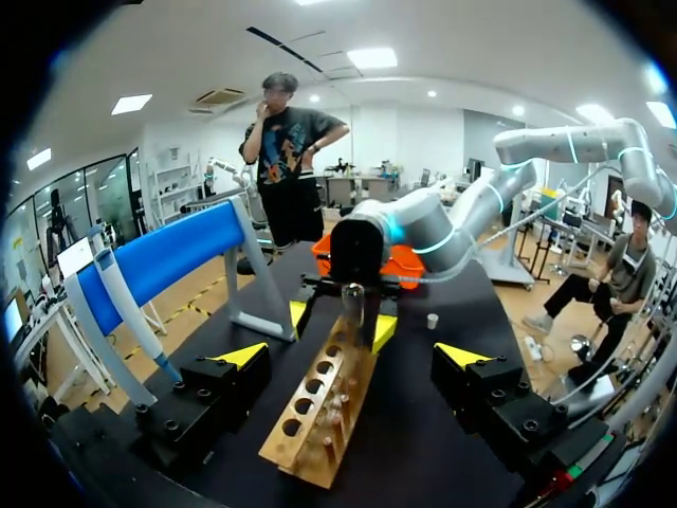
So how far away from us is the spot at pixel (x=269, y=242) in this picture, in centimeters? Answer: Depth: 261.6cm.
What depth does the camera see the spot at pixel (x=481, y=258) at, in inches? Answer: Estimated at 88.6in.
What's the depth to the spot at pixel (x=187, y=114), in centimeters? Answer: 287.4cm or so.
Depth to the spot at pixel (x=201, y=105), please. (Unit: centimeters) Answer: It's roughly 267.1cm from the lens.
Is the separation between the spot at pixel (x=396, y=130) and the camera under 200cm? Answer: Nope
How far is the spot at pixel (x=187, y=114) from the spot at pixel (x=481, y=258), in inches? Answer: Around 223.0in, point to point.
